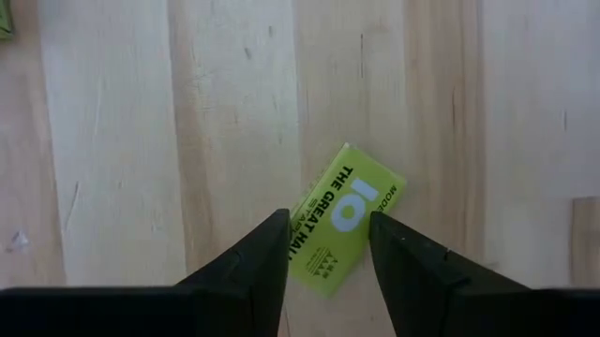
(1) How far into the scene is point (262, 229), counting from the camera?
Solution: 9.0 cm.
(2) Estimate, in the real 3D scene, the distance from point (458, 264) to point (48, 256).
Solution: 14.8 cm.
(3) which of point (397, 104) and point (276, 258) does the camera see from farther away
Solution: Point (397, 104).
